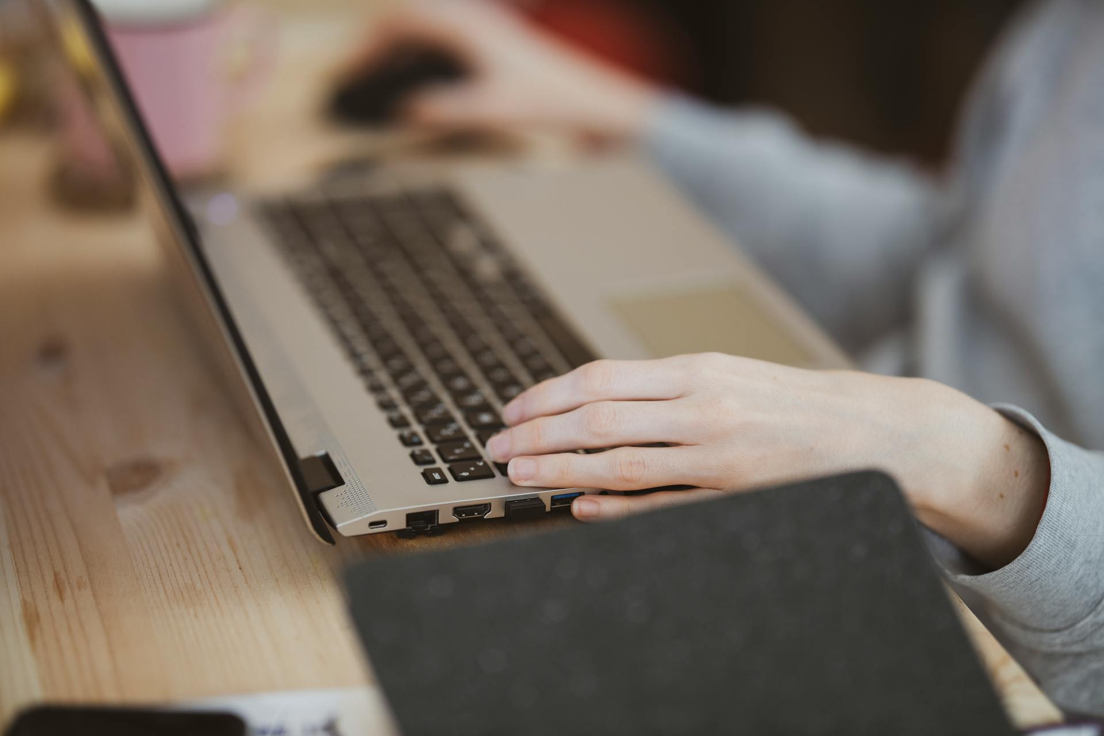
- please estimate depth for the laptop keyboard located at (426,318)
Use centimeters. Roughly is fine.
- Maybe 101 cm.
